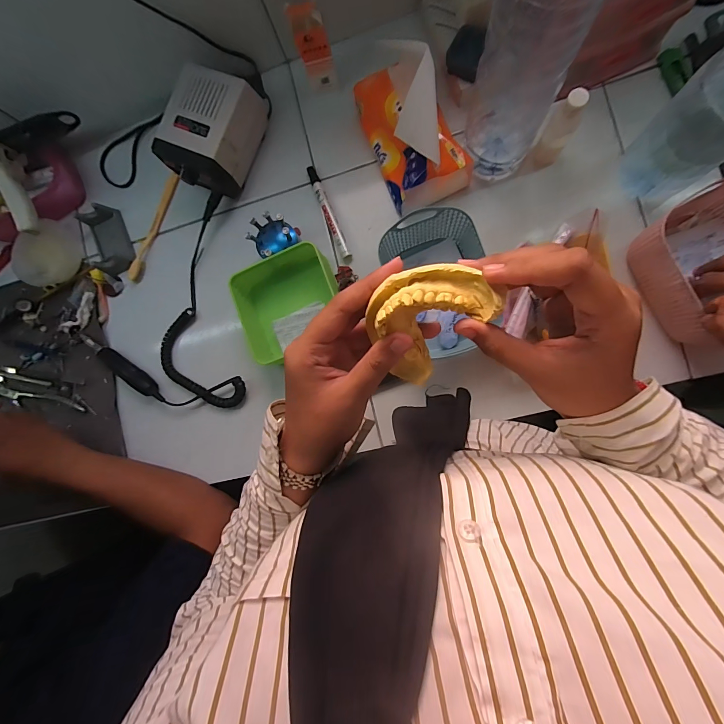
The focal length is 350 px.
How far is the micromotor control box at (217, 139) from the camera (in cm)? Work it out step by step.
Opposite edges: (233, 75), (189, 184)
True size across the view ≈ 16.7 cm
Size in the image = √((233 - 189)² + (184 - 75)²) = 118 px
Depth = focal length × true size / size in the image = 350 × 16.7 / 118 = 49.5 cm
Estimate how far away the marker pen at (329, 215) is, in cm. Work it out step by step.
Opposite edges: (307, 167), (347, 263)
True size across the view ≈ 15.1 cm
Size in the image = √((347 - 307)² + (263 - 167)²) = 104 px
Depth = focal length × true size / size in the image = 350 × 15.1 / 104 = 50.8 cm
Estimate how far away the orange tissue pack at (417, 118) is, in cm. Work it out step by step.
Opposite edges: (382, 41), (442, 199)
True size across the view ≈ 21.0 cm
Size in the image = √((442 - 382)² + (199 - 41)²) = 169 px
Depth = focal length × true size / size in the image = 350 × 21.0 / 169 = 43.5 cm
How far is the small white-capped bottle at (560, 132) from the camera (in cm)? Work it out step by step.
Opposite edges: (586, 88), (534, 166)
True size across the view ≈ 11.2 cm
Size in the image = √((586 - 534)² + (166 - 88)²) = 94 px
Depth = focal length × true size / size in the image = 350 × 11.2 / 94 = 41.7 cm
